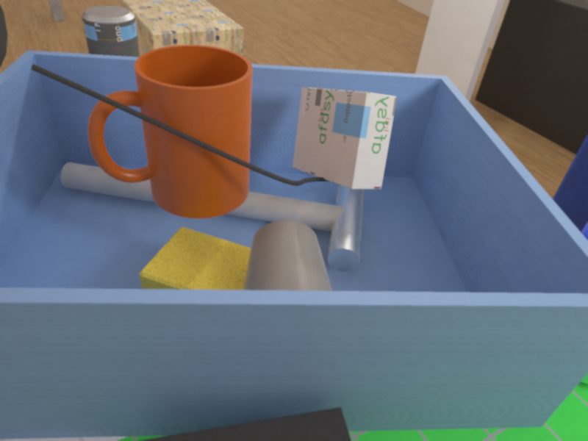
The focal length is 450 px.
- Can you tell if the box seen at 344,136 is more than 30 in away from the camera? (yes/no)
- No.
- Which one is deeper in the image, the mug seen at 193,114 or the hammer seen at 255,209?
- The hammer lies farther out.
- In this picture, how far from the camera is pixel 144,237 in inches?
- 15.9 in, roughly.
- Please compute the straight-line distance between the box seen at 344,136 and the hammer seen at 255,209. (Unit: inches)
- Estimated: 4.5 in.
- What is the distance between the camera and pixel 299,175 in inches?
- Depth: 19.9 in.
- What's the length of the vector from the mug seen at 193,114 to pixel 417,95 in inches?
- Approximately 10.4 in.
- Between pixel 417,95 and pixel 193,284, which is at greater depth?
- I think pixel 417,95.
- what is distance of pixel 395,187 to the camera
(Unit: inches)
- Maybe 19.8 in.
